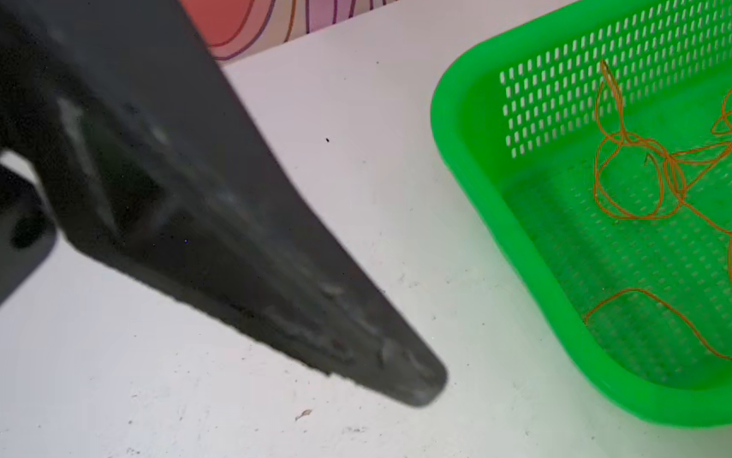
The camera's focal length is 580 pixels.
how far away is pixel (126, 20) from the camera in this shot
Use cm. 7.8 cm.
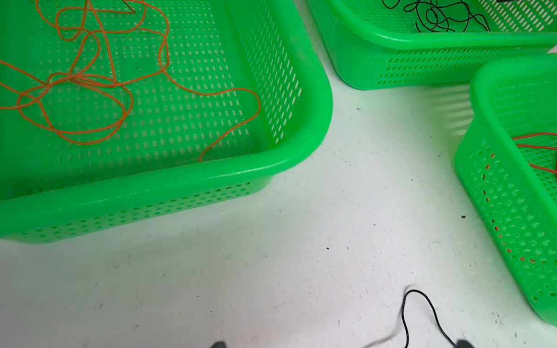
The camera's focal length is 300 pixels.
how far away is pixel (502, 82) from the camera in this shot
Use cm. 26.7 cm.
